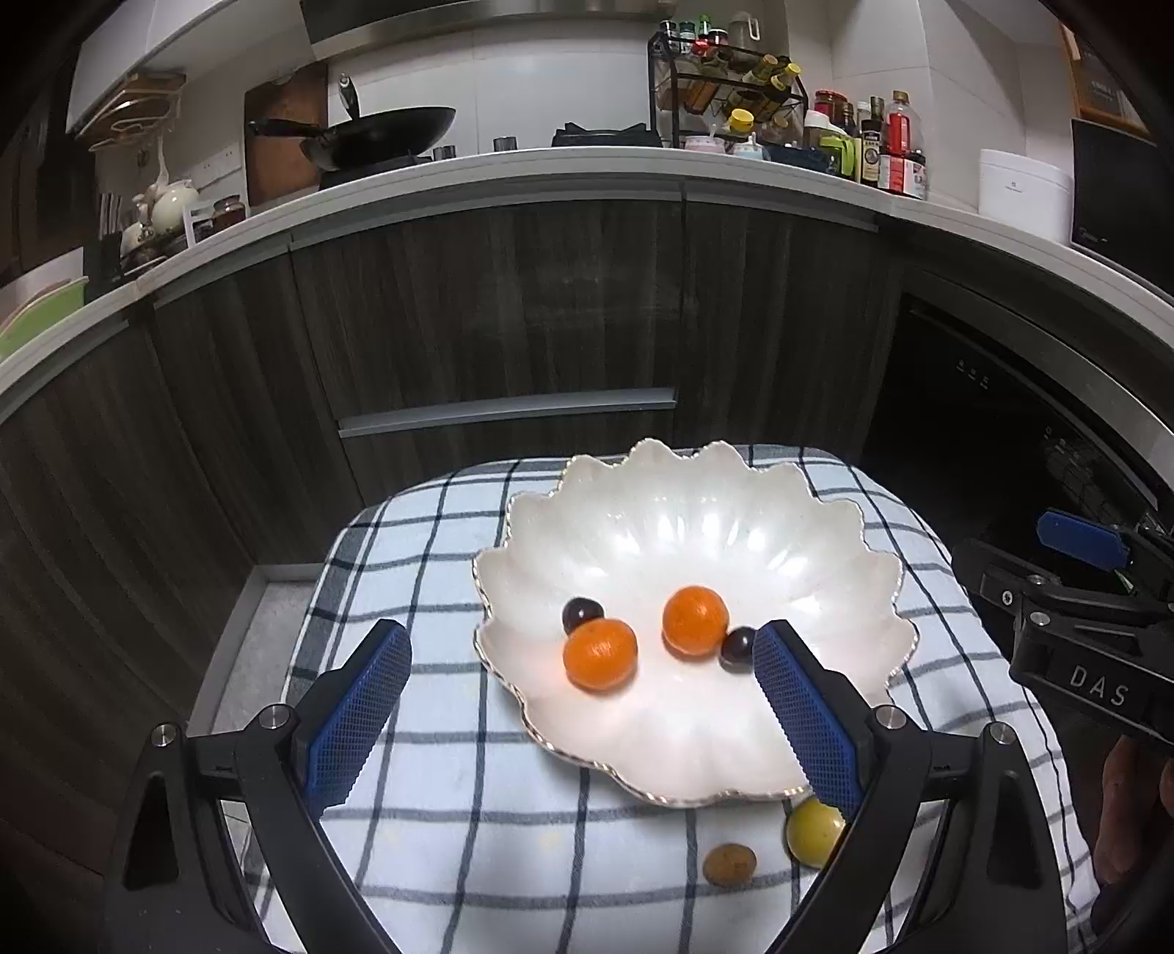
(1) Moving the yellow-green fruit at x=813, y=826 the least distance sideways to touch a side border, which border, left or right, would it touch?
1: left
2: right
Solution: 2
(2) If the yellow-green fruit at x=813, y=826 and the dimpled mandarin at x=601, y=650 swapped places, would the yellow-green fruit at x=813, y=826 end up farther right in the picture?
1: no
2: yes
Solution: 1
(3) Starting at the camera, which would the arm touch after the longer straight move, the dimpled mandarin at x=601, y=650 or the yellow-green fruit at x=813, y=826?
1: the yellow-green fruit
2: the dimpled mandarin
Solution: 2
